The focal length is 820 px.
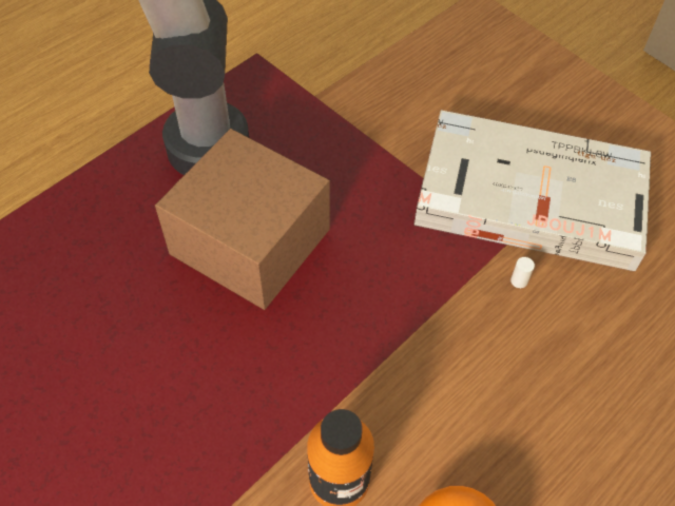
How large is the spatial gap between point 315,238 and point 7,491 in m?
0.344

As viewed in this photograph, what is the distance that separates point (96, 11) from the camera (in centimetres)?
196.6

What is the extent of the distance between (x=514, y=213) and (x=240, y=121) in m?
0.294

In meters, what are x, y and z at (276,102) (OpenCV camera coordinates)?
(-0.067, -0.167, 0.913)

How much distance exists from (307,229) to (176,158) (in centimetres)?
16.7

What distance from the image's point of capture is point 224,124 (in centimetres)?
82.4

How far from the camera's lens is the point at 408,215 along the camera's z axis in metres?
0.830

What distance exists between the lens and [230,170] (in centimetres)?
75.7

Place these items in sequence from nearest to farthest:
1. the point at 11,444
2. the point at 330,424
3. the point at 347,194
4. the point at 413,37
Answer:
the point at 330,424
the point at 11,444
the point at 347,194
the point at 413,37

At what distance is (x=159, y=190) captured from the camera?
84.5 cm

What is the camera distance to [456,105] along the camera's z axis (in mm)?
914

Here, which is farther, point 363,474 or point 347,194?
point 347,194

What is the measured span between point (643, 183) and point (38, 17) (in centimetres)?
159.6

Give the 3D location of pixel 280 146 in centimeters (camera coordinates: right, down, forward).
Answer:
(-6.1, -11.4, 87.9)

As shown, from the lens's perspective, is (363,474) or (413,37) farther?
(413,37)

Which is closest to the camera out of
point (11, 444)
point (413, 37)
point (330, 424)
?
point (330, 424)

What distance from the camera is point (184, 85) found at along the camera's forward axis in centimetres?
74.5

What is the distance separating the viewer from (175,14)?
0.691 meters

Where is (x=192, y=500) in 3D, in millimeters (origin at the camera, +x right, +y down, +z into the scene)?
(-118, 201, 672)

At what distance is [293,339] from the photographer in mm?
752

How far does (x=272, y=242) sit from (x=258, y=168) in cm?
8.5

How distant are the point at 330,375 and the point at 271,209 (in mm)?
158
